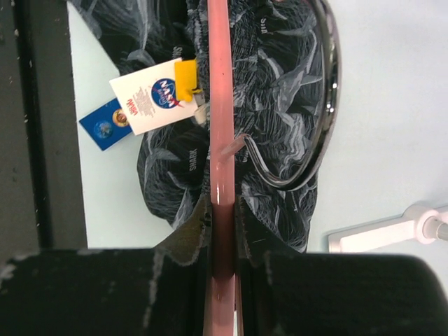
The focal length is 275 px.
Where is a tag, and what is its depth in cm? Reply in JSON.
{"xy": [150, 105], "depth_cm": 26.7}
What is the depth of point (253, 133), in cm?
26.7
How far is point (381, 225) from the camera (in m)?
0.40
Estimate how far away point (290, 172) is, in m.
0.29
